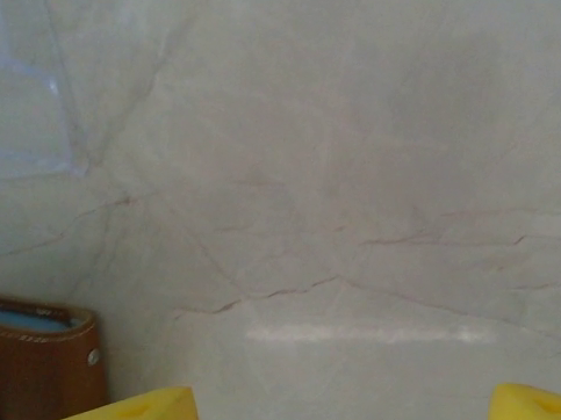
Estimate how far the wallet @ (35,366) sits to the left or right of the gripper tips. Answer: Left: 0.119 metres.
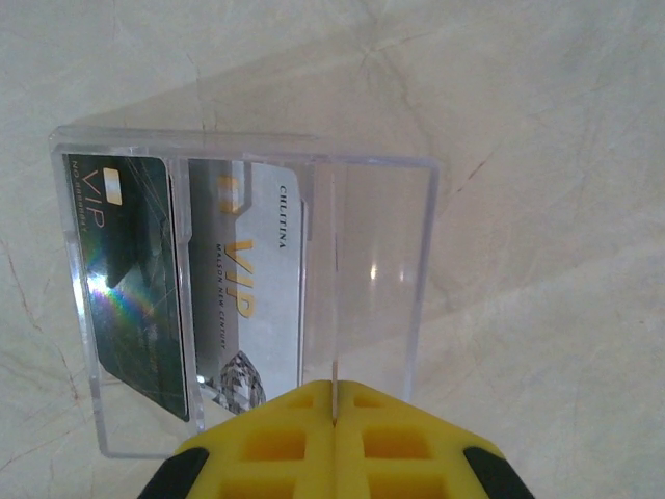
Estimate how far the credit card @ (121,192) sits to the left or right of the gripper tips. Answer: Left: 0.063 metres.
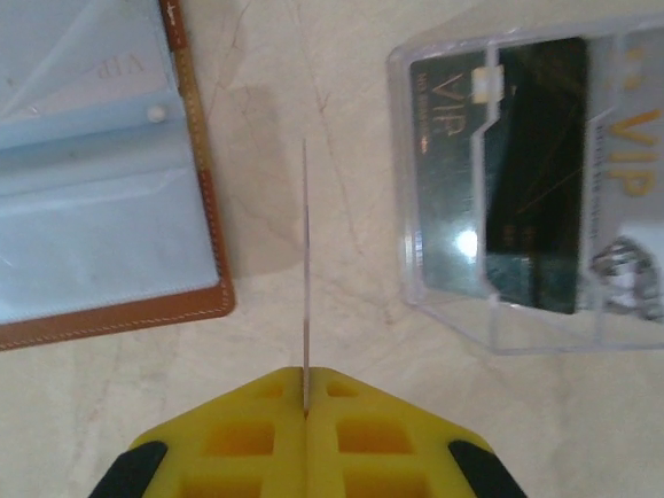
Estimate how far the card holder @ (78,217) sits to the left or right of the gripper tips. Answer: Left: 0.082 metres.
